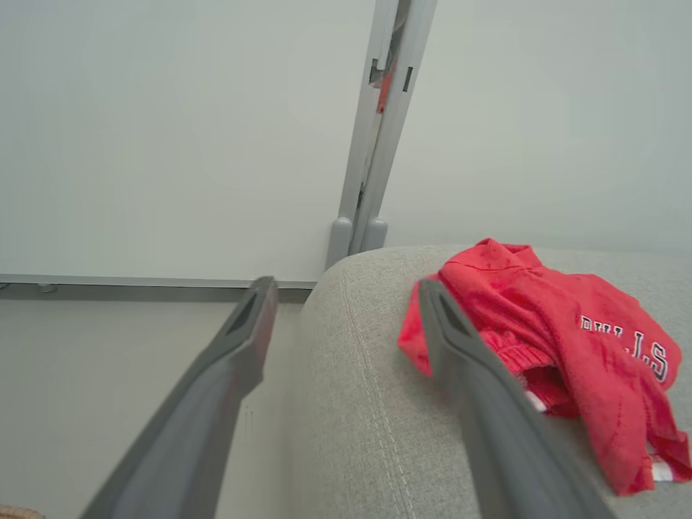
> From the viewpoint of this shot, is point (566, 352) under 40 centimetres away?
Options: No | Yes
Yes
> I want to know how far point (633, 441) is from the camera.
Options: 19 centimetres | 13 centimetres | 29 centimetres
19 centimetres
> Which object has the greater depth, point (321, 490) or point (572, 39)?
Options: point (572, 39) | point (321, 490)
point (572, 39)
> closer to camera: point (688, 401) or point (96, 228)?
Options: point (96, 228) | point (688, 401)
point (688, 401)
